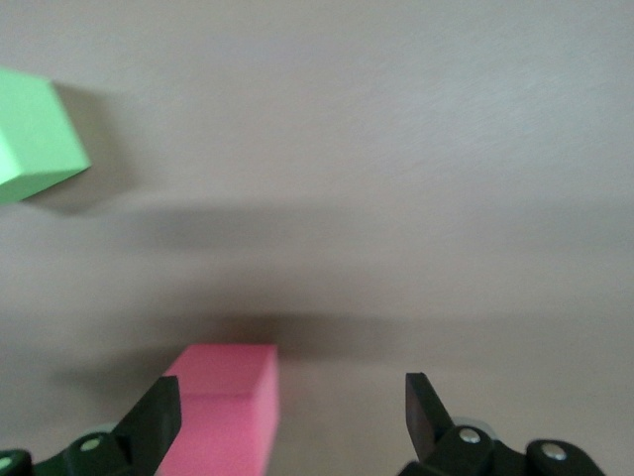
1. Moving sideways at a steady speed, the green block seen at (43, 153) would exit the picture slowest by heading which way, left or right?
right
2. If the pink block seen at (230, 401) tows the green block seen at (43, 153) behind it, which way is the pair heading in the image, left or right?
right
